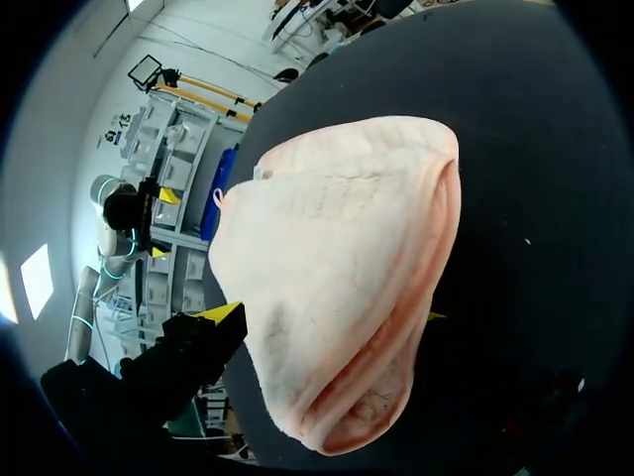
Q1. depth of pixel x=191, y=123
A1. approximately 1.30 m

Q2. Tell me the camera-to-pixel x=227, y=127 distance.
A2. approximately 1.58 m

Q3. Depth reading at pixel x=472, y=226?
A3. approximately 0.09 m

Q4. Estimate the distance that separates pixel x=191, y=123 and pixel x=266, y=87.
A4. approximately 0.96 m

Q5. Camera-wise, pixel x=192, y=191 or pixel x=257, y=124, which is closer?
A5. pixel x=257, y=124

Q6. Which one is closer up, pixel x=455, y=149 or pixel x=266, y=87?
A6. pixel x=455, y=149

